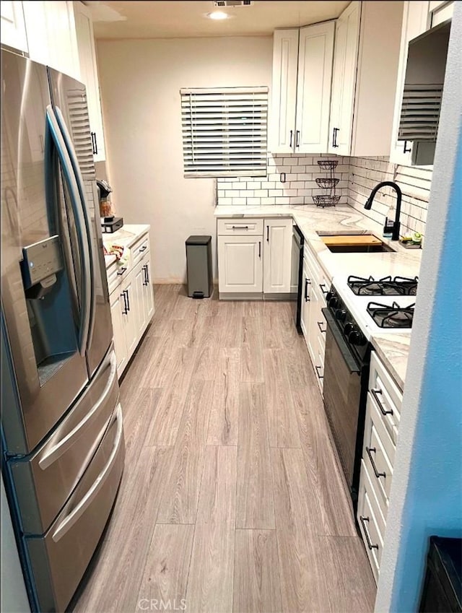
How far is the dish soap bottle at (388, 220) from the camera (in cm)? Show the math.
Edge pixels: (392, 206), (386, 238)
True span ~ 21.9 cm
Apparent span = sqrt((392 - 386)**2 + (238 - 206)**2) = 33 px
Focal length ~ 450 px
Depth = focal length * true span / apparent span = 450 * 21.9 / 33 = 298.6 cm
